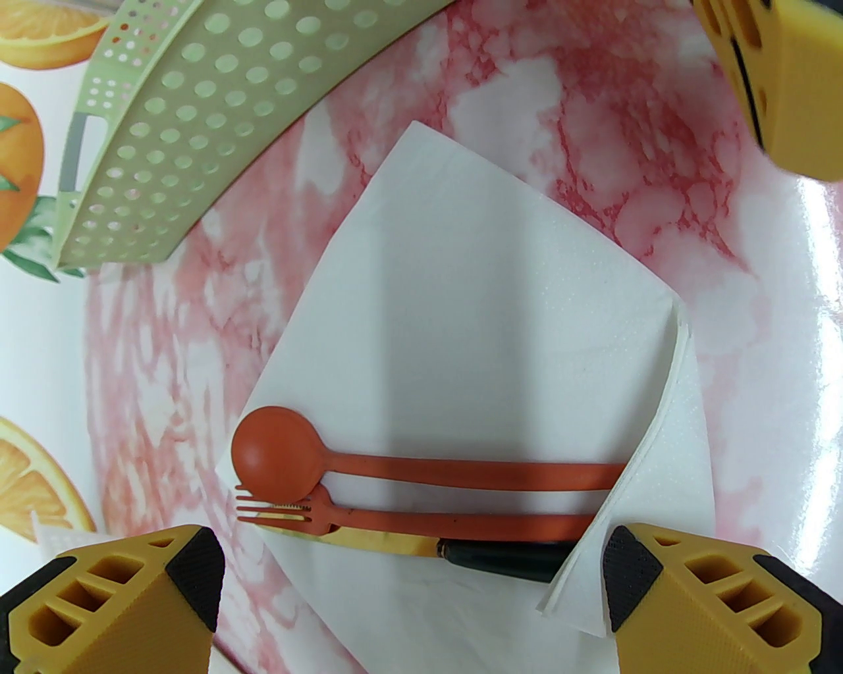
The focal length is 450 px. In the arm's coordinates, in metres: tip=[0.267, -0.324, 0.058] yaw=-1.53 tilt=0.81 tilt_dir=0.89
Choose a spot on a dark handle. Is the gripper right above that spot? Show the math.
Dark handle: pixel (501, 555)
Spot straight below the gripper: (480, 492)
Gap right in the picture ≈ 0.009 m
Gap up in the picture ≈ -0.018 m
Picture right, in the arm's axes = (cos(yaw), sin(yaw)) = (cos(-1.53), sin(-1.53)) = (0.041, -0.999)
Picture up, in the arm's axes = (-sin(yaw), cos(yaw)) = (0.999, 0.041)
Move = gap right · picture right + gap up · picture up = 0.009 · (0.041, -0.999) + (-0.018) · (0.999, 0.041) = (-0.018, -0.010) m
New position = tip + move = (0.267, -0.324) + (-0.018, -0.010) = (0.249, -0.334) m
Length of the move = √((-0.018)² + (-0.010)²) = 0.021 m
Lined up (within 0.02 m)? 0.021 ≥ 0.02, so no
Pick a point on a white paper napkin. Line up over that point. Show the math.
White paper napkin: pixel (473, 317)
Spot straight below the gripper: (480, 492)
Gap right in the picture ≈ -0.005 m
Gap up in the picture ≈ 0.053 m
Picture right, in the arm's axes = (cos(yaw), sin(yaw)) = (cos(-1.53), sin(-1.53)) = (0.041, -0.999)
Picture up, in the arm's axes = (-sin(yaw), cos(yaw)) = (0.999, 0.041)
Move = gap right · picture right + gap up · picture up = -0.005 · (0.041, -0.999) + 0.053 · (0.999, 0.041) = (0.053, 0.007) m
New position = tip + move = (0.267, -0.324) + (0.053, 0.007) = (0.320, -0.317) m
Length of the move = √(0.053² + 0.007²) = 0.053 m
Lined up already (within 0.02 m)? 0.053 ≥ 0.02, so no
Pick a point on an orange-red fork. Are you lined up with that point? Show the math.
Orange-red fork: pixel (283, 509)
Spot straight below the gripper: (480, 492)
Gap right in the picture ≈ -0.088 m
Gap up in the picture ≈ -0.024 m
Picture right, in the arm's axes = (cos(yaw), sin(yaw)) = (cos(-1.53), sin(-1.53)) = (0.041, -0.999)
Picture up, in the arm's axes = (-sin(yaw), cos(yaw)) = (0.999, 0.041)
Move = gap right · picture right + gap up · picture up = -0.088 · (0.041, -0.999) + (-0.024) · (0.999, 0.041) = (-0.028, 0.087) m
New position = tip + move = (0.267, -0.324) + (-0.028, 0.087) = (0.239, -0.237) m
Length of the move = √((-0.028)² + 0.087²) = 0.091 m
Lined up (within 0.02 m)? 0.091 ≥ 0.02, so no
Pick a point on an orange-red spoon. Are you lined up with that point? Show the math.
Orange-red spoon: pixel (277, 455)
Spot straight below the gripper: (480, 492)
Gap right in the picture ≈ -0.079 m
Gap up in the picture ≈ 0.002 m
Picture right, in the arm's axes = (cos(yaw), sin(yaw)) = (cos(-1.53), sin(-1.53)) = (0.041, -0.999)
Picture up, in the arm's axes = (-sin(yaw), cos(yaw)) = (0.999, 0.041)
Move = gap right · picture right + gap up · picture up = -0.079 · (0.041, -0.999) + 0.002 · (0.999, 0.041) = (-0.001, 0.079) m
New position = tip + move = (0.267, -0.324) + (-0.001, 0.079) = (0.266, -0.245) m
Length of the move = √((-0.001)² + 0.079²) = 0.079 m
Lined up (within 0.02 m)? 0.079 ≥ 0.02, so no
